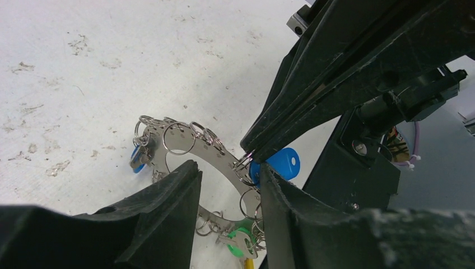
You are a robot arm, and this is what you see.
How far left/right must the TCP travel to sit in line with the blue tag @ 284,161? Use centimeters. Round it.
Answer:
Right 3 cm
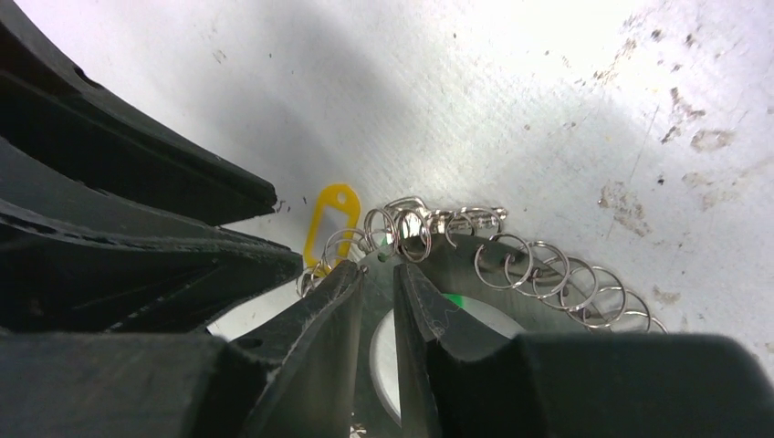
How far left/right must the TCP travel to sit in line with the yellow tag? Use centimeters. Round it.
Answer:
Left 2 cm
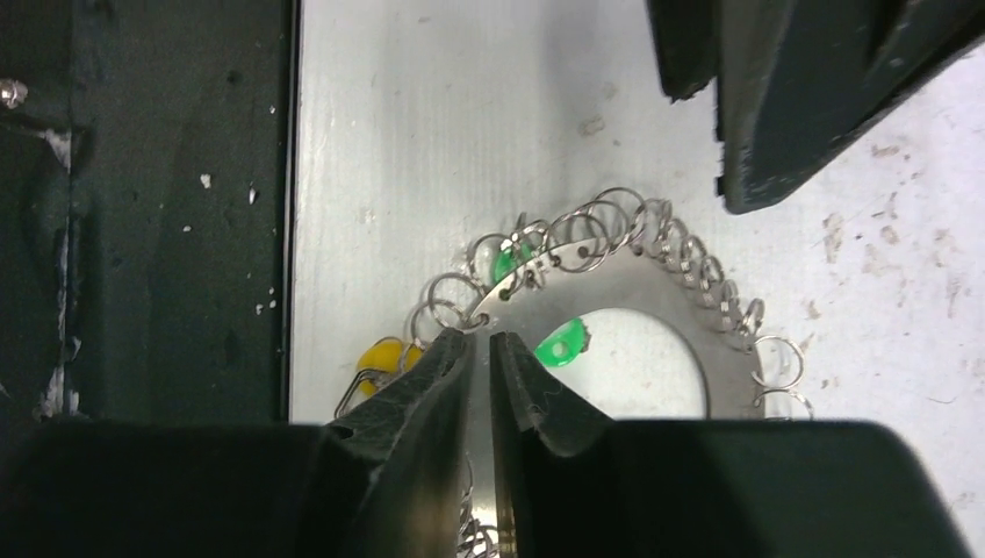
How far left/right must the TCP travel to sit in line with the yellow-tagged key? Use centimeters. Round it.
Answer:
Left 3 cm
